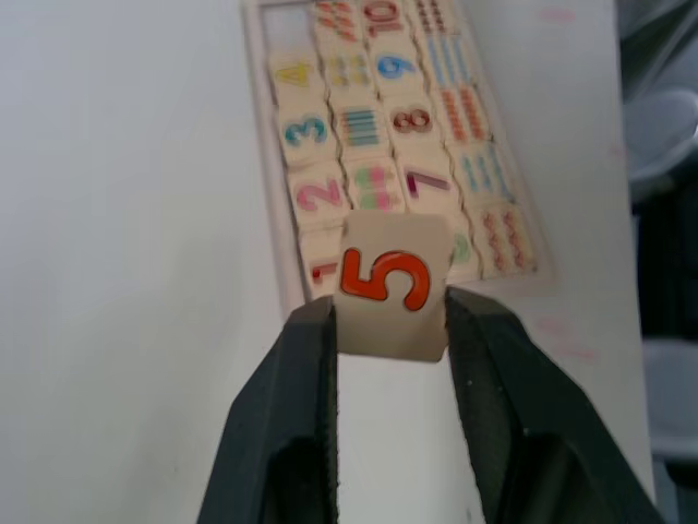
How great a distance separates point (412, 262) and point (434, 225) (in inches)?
0.43

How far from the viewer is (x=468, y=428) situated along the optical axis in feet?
0.277

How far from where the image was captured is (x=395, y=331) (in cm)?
9.9

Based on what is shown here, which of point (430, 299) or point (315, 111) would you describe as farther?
point (315, 111)

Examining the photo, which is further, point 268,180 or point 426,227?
point 268,180

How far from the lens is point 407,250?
100 mm

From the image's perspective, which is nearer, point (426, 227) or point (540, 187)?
point (426, 227)

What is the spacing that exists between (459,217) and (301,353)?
6.23 inches

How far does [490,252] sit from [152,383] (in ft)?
0.544

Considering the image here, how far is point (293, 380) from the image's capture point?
0.068 metres

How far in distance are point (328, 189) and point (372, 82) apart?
70 mm

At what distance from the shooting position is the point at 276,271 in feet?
0.658

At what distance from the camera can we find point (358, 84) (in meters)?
0.234

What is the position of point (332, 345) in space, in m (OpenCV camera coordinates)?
(-0.003, 0.017, 0.086)

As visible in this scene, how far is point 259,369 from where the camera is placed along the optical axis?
2.92 inches

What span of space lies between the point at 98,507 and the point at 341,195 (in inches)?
6.57

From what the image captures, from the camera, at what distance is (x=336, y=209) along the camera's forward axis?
8.25 inches

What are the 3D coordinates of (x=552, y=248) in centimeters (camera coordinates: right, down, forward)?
(10.4, -0.6, 21.6)

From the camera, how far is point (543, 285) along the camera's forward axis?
0.209 m

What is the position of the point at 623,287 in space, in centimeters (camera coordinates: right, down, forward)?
(13.8, 1.4, 21.3)

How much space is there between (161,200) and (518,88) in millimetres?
205
